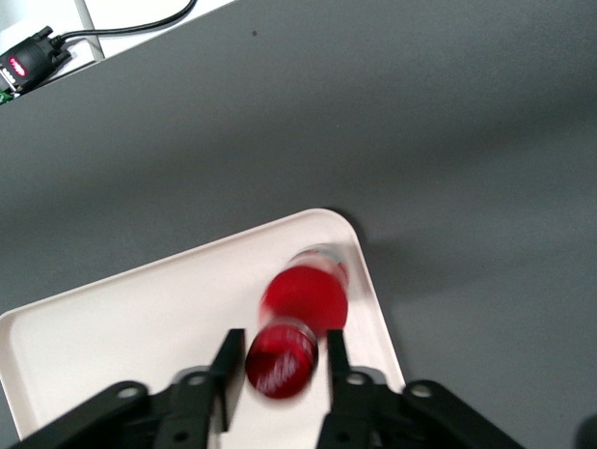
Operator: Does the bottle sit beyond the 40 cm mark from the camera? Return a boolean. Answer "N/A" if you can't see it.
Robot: False
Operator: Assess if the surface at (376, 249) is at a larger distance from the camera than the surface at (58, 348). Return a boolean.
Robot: False
